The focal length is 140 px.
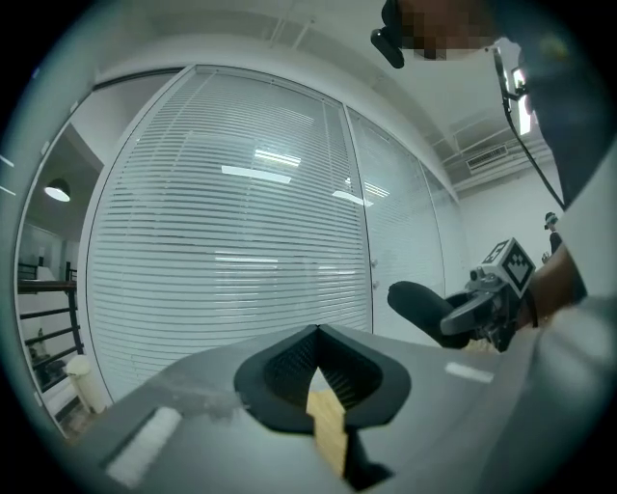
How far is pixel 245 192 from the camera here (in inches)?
18.09

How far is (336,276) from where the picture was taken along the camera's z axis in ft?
1.856

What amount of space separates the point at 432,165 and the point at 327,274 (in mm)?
2369

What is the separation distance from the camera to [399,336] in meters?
0.689

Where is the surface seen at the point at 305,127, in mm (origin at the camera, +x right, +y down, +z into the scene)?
(-26, -617, 630)

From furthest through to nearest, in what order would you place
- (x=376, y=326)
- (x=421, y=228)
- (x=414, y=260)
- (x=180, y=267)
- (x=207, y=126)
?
(x=421, y=228) → (x=414, y=260) → (x=376, y=326) → (x=207, y=126) → (x=180, y=267)

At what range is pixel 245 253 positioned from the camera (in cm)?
43.2

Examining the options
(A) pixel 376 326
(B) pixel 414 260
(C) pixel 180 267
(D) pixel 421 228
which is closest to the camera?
(C) pixel 180 267

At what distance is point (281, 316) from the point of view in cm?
44.8

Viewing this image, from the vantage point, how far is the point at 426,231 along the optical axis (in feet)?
3.379

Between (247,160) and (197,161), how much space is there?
0.601 feet

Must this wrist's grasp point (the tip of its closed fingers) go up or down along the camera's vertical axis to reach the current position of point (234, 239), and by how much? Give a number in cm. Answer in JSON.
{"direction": "up", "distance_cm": 7.6}

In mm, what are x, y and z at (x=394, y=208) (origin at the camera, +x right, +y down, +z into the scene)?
(541, -244, 839)

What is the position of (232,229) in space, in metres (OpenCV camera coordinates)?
(-0.244, -0.056, 0.425)

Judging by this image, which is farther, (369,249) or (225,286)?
(369,249)

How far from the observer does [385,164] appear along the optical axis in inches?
35.48

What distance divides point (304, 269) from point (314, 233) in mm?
146

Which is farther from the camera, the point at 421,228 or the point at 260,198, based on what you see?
the point at 421,228

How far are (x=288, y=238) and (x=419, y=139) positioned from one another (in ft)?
8.552

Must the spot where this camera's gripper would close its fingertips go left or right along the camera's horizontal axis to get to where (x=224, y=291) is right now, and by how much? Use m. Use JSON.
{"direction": "left", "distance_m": 0.263}

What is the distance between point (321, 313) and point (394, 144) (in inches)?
60.10

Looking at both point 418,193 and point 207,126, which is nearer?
point 207,126

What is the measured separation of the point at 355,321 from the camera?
570 millimetres

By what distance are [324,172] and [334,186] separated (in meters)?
0.081

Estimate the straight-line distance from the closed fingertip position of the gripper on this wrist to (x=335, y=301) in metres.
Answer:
0.473

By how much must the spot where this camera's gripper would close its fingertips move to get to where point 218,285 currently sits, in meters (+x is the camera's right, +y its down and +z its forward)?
(-0.279, 0.060, 0.271)

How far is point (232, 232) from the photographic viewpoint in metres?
0.424
